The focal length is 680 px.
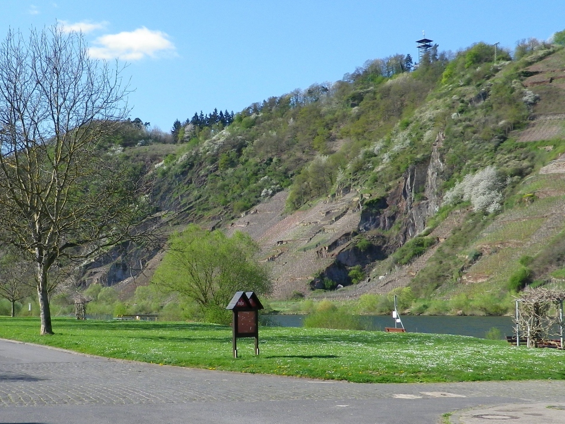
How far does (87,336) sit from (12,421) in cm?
1755

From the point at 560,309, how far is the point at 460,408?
18.2m

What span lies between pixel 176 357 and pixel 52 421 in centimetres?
882

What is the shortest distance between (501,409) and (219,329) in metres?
24.6

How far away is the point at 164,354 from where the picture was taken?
19.2 m

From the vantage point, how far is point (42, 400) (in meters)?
11.5

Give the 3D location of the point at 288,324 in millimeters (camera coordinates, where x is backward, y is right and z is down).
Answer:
(-66123, 630, 10902)

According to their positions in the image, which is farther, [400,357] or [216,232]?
[216,232]

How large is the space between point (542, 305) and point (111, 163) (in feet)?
68.8

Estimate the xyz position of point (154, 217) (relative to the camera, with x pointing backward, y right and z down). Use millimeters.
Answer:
(-33744, -6332, 249)

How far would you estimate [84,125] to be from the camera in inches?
1213

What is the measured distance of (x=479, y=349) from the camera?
77.5 ft

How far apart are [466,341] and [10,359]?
19.2 meters

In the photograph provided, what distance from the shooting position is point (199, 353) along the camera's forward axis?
64.1ft

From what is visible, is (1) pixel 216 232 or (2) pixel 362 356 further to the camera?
(1) pixel 216 232

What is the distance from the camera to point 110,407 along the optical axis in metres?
11.0

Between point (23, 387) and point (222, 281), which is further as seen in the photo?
point (222, 281)

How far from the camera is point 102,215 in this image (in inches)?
1222

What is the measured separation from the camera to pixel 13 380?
1405 cm

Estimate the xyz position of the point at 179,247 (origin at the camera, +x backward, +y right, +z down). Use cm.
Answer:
(-5000, -752, 257)

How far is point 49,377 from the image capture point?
14.6 metres

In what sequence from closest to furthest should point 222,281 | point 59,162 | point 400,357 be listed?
point 400,357 → point 59,162 → point 222,281

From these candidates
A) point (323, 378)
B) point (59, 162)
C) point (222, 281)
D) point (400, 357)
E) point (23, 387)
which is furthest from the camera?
point (222, 281)
